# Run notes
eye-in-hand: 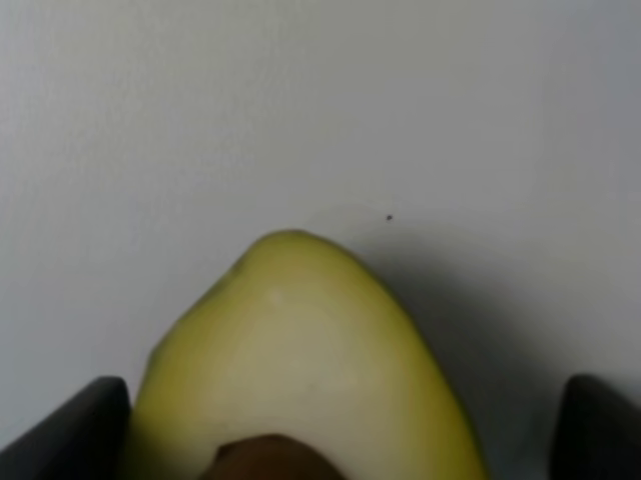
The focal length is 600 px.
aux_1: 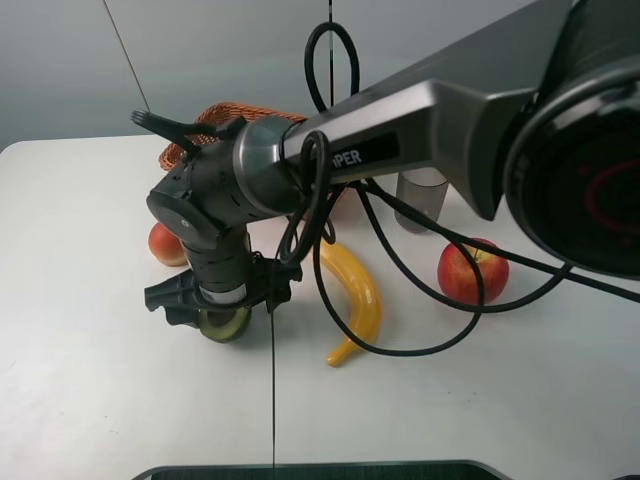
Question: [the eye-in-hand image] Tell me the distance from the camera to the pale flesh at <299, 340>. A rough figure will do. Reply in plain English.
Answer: Approximately 86 mm.

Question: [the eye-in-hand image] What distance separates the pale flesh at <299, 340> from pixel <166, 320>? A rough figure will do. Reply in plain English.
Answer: Around 48 mm, point to point.

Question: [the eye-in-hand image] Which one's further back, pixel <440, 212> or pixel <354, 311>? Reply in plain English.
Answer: Pixel <440, 212> is the farther one.

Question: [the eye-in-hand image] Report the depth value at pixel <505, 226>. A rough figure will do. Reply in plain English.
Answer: 115 mm.

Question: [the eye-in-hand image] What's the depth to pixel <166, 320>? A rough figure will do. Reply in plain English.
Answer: I'd say 125 mm.

